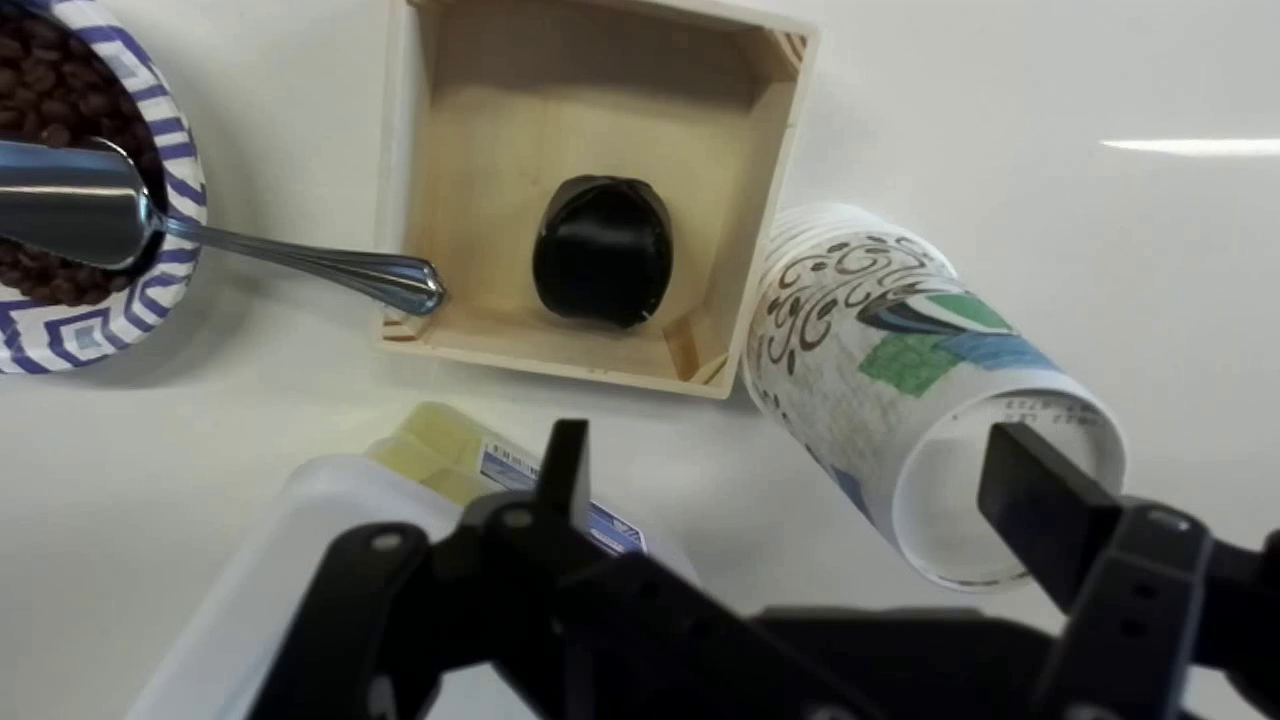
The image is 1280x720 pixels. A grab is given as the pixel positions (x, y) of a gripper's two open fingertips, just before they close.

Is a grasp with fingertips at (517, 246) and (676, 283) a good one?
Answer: Yes

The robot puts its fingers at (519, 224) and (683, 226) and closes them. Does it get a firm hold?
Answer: Yes

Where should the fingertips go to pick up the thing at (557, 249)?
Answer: [[523, 205], [686, 272]]

